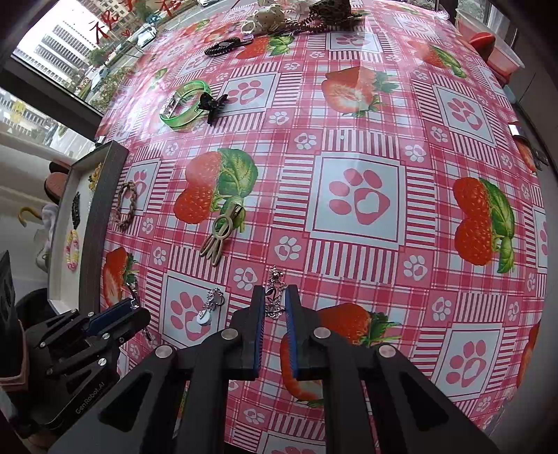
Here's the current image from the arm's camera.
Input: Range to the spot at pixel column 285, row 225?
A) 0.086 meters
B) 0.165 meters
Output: B) 0.165 meters
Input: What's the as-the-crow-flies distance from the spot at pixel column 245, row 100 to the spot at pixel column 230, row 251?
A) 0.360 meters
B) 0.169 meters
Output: B) 0.169 meters
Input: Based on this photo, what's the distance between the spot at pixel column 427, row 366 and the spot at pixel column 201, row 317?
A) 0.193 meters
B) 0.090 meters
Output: A) 0.193 meters
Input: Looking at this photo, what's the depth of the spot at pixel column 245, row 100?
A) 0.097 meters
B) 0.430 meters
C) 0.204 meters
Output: C) 0.204 meters
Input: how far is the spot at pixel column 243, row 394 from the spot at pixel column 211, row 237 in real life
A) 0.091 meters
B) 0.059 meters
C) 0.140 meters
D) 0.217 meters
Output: C) 0.140 meters
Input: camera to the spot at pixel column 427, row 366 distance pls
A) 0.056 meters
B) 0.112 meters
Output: B) 0.112 meters
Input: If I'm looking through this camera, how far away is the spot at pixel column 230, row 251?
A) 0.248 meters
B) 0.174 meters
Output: B) 0.174 meters
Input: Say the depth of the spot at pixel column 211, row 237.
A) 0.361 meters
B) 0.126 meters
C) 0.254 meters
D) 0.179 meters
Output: D) 0.179 meters
